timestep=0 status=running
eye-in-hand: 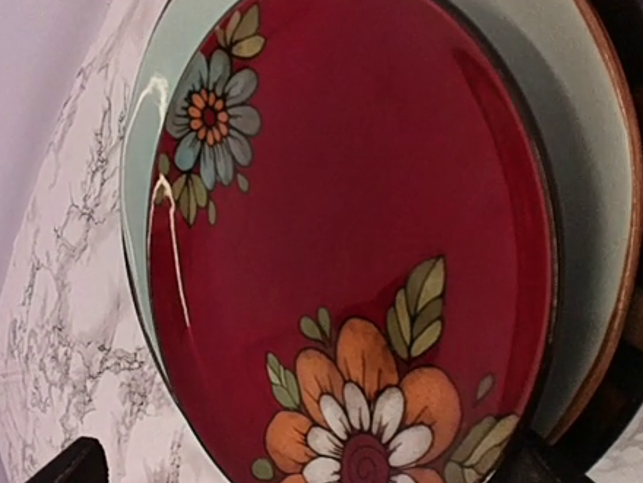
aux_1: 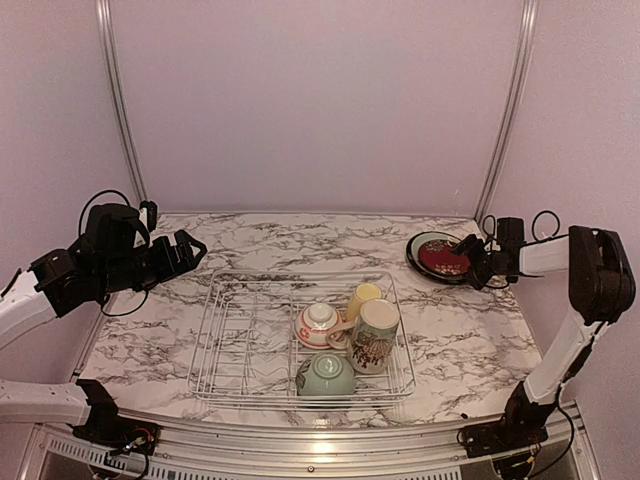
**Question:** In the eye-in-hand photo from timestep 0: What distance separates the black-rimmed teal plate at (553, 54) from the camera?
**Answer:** Approx. 9.1 cm

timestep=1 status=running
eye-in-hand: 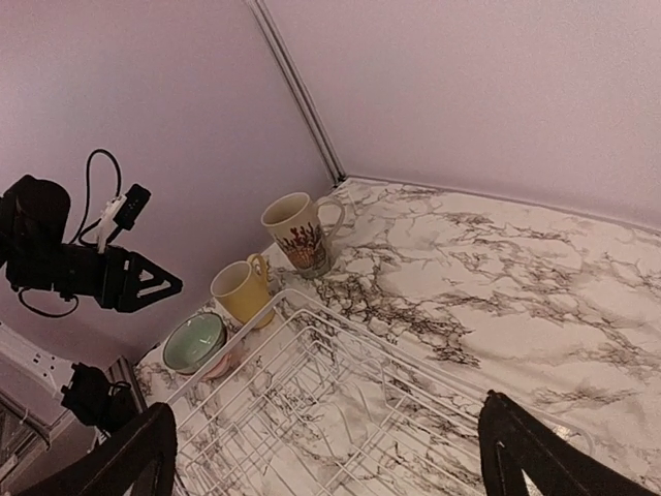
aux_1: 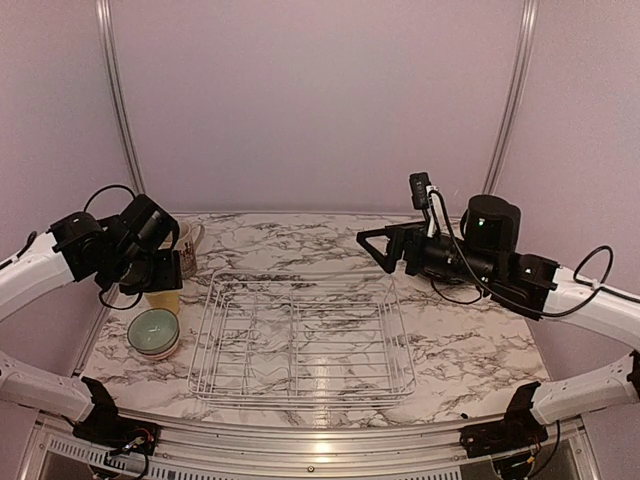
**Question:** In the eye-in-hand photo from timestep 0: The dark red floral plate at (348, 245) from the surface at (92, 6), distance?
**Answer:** Approx. 30.1 cm

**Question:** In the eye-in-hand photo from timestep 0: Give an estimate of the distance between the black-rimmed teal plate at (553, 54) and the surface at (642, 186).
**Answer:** Approx. 3.2 cm

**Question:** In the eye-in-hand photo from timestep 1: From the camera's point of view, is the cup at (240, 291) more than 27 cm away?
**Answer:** Yes

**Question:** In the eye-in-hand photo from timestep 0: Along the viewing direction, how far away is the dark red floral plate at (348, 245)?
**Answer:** Approx. 13.0 cm

